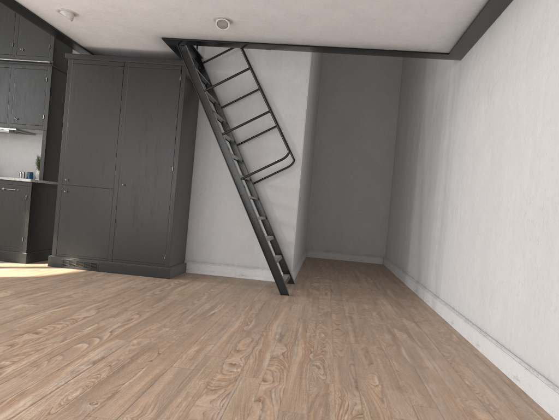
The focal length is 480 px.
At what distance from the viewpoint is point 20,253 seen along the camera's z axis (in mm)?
5421

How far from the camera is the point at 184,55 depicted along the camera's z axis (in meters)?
4.98

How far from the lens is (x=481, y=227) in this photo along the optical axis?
143 inches

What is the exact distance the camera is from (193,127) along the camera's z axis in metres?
5.72

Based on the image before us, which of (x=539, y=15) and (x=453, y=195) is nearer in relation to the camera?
(x=539, y=15)

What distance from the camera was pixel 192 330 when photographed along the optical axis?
128 inches

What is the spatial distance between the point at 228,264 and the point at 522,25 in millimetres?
3909

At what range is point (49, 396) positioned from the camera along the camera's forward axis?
201 cm

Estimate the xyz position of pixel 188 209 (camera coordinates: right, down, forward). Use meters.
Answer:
(-1.10, -0.06, 5.80)

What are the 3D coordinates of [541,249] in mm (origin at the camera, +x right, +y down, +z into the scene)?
(1403, 186, 2589)

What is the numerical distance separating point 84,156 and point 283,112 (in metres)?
2.31

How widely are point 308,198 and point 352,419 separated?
665cm

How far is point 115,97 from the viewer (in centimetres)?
533

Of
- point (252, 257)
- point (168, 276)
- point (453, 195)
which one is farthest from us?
point (252, 257)

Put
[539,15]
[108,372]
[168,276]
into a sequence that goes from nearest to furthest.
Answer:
[108,372]
[539,15]
[168,276]

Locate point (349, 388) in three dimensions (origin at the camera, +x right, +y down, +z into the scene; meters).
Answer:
(0.35, 0.87, 2.41)

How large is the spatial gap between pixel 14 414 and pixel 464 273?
10.8 ft

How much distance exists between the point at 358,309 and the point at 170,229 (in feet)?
7.19

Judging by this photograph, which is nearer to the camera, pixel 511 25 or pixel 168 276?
pixel 511 25

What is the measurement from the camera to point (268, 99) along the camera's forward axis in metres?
5.77

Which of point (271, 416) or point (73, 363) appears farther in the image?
point (73, 363)

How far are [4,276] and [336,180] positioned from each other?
6089 millimetres

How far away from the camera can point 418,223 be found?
241 inches
